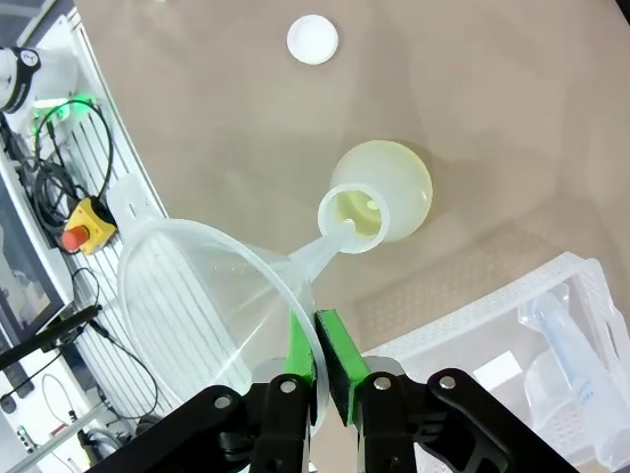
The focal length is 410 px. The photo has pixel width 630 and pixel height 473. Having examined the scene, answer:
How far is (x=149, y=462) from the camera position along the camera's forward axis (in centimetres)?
7.7

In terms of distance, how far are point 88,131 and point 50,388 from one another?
2.087ft

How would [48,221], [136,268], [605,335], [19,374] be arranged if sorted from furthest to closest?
[19,374]
[48,221]
[605,335]
[136,268]

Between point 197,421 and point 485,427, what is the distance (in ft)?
0.23

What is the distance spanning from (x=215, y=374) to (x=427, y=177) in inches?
11.87

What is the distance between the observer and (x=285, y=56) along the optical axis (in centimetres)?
42.2

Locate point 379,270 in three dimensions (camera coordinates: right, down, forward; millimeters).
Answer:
(71, 37, 446)

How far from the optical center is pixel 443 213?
414 millimetres

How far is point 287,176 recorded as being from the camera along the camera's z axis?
45.2cm

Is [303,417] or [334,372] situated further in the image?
[334,372]

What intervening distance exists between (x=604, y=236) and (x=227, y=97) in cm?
44.7

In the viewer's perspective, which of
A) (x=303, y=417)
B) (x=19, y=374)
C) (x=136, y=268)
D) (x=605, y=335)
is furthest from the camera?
(x=19, y=374)

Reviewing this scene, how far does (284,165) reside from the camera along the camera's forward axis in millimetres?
450

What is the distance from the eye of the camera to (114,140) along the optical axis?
67.6cm

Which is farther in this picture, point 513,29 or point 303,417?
point 513,29

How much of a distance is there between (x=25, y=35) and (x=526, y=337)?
2.38 meters

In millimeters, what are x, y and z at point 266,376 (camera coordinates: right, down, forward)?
(-14, 40, 114)

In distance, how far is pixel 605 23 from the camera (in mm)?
316

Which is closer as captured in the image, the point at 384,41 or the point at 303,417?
the point at 303,417

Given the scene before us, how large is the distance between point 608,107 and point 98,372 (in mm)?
1031

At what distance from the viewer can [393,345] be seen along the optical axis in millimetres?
439

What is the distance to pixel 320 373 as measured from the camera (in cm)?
12.4

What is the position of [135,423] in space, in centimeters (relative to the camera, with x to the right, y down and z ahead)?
(-41.1, 43.2, 82.5)
